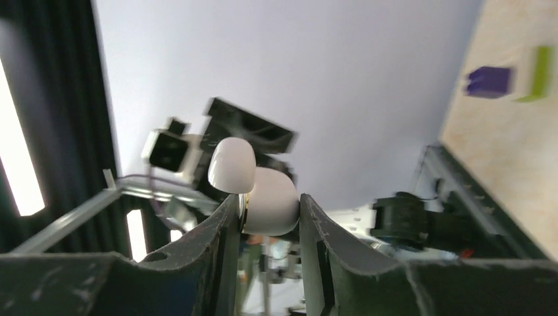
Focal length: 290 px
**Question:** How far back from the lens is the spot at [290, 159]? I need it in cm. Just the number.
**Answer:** 82.1

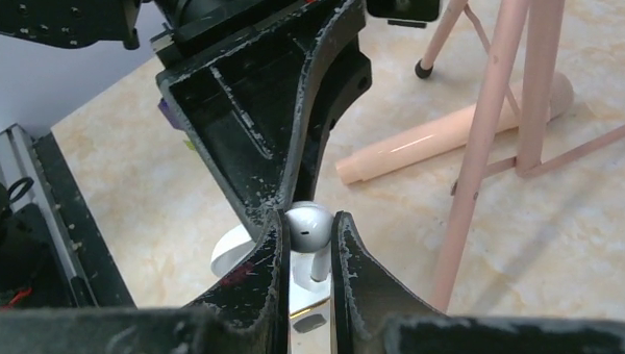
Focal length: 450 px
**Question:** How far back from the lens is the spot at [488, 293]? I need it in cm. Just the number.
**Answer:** 35.7

